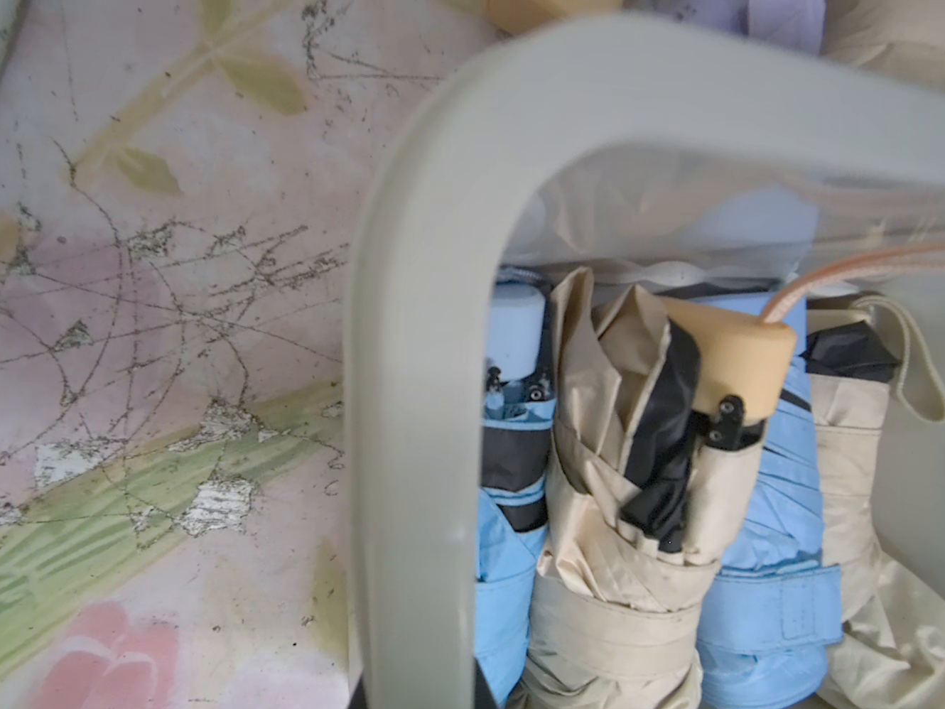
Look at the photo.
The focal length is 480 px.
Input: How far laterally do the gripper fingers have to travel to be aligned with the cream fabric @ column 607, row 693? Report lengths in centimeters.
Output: right by 6.6cm
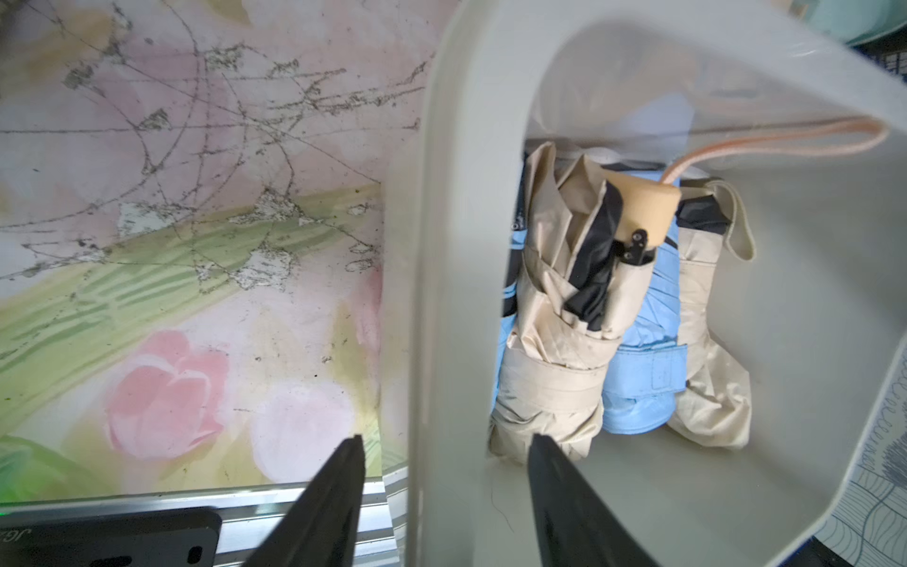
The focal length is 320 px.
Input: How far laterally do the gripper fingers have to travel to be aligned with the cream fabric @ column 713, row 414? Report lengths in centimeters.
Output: right by 19.3cm
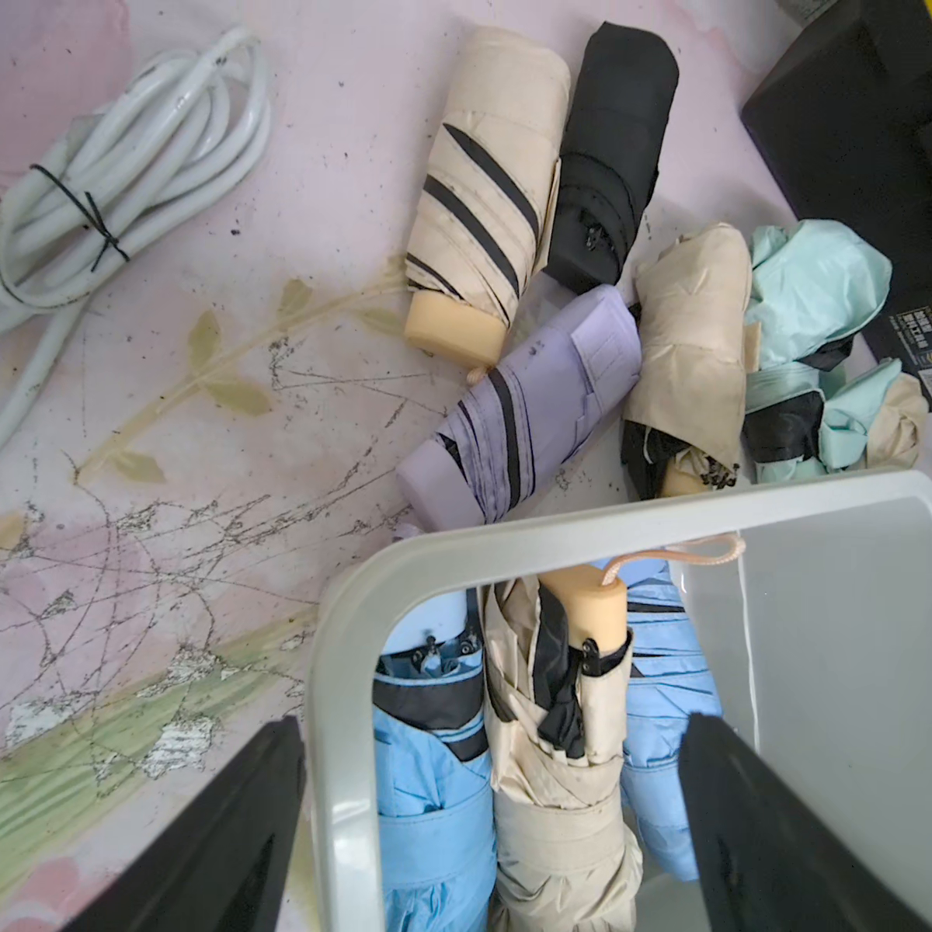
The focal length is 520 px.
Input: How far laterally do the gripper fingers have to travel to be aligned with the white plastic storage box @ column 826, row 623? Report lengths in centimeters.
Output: right by 18.5cm
